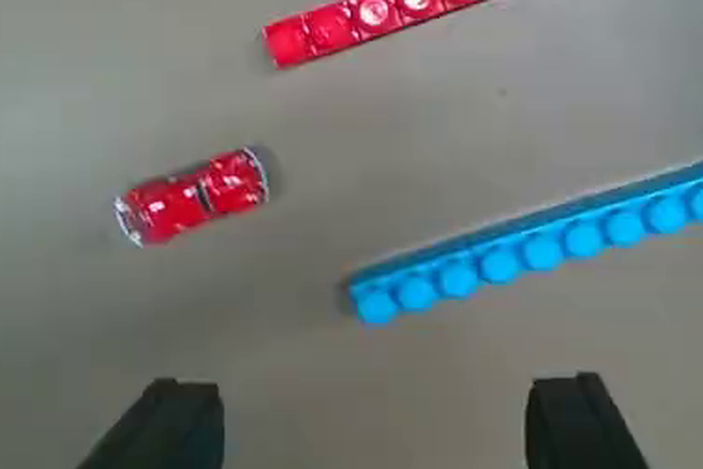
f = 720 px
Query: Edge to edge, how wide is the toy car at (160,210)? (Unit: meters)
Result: 0.039 m.
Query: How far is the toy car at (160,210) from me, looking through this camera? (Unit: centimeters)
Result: 51.9 cm.
